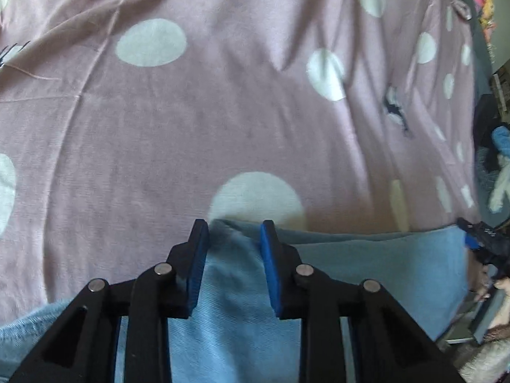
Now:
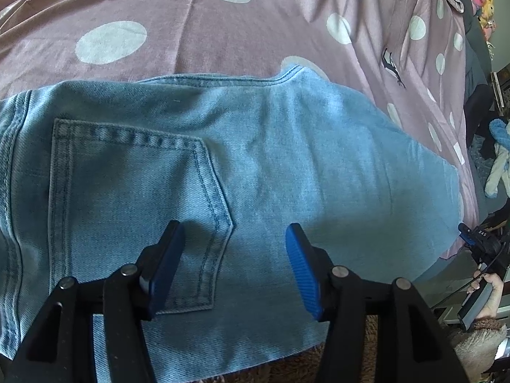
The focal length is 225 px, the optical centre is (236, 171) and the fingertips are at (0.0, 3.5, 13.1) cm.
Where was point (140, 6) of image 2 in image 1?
[19, 114]
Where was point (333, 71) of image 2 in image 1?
[311, 171]
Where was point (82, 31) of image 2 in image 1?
out of view
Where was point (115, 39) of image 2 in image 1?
out of view
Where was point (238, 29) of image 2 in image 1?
[141, 139]
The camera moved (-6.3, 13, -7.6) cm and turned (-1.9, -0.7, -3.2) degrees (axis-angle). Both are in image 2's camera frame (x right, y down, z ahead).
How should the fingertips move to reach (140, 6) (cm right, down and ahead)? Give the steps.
Match in image 1: (19, 114)
Lens distortion: too large to triangulate
Depth ≈ 18.8 cm
Right of the camera ≈ -11.0 cm
Down from the camera ≈ -18.8 cm
From the fingertips = (right, down, depth) − fingertips = (-11.0, -18.8, 18.8) − (0.0, 3.5, 13.1) = (-11.0, -22.3, 5.7) cm
Between the fingers? no
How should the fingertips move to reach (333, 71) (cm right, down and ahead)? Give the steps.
Match in image 1: (311, 171)
Lens distortion: too large to triangulate
Depth ≈ 25.0 cm
Right of the camera ≈ 12.5 cm
Down from the camera ≈ -12.9 cm
From the fingertips = (right, down, depth) − fingertips = (12.5, -12.9, 25.0) − (0.0, 3.5, 13.1) = (12.5, -16.4, 11.9) cm
Between the fingers? no
